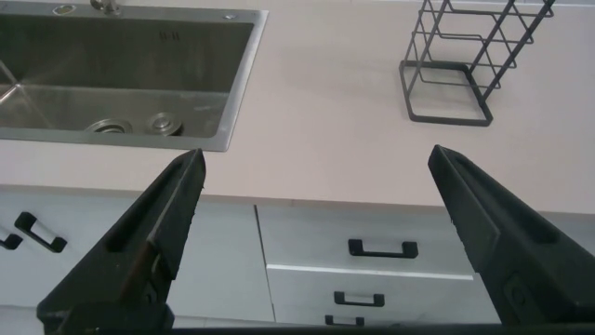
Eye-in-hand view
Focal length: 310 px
Find the depth of the spot at pixel <24, 140>.
[a] 16.2 inches [b] 24.7 inches

a

distance camera the spot at pixel <405, 224>
[a] 16.5 inches [b] 43.3 inches [c] 26.7 inches [d] 10.2 inches

a

I want to know how far the spot at pixel <356, 105> is from the camera.
[a] 18.8 inches [b] 9.8 inches

a

Pick the farther one: the spot at pixel <293, 210> or the spot at pixel <239, 289>.
[a] the spot at pixel <293, 210> [b] the spot at pixel <239, 289>

b

depth from camera for the spot at pixel <411, 178>
[a] 15.2 inches [b] 28.6 inches [c] 53.8 inches

a

depth from camera for the spot at pixel <523, 149>
[a] 35.4 inches [b] 51.1 inches [c] 16.9 inches [d] 24.5 inches

c

I want to know how far the spot at pixel <239, 289> is from the spot at pixel <411, 178>.
[a] 10.3 inches [b] 60.2 inches [c] 18.5 inches [d] 33.4 inches

c

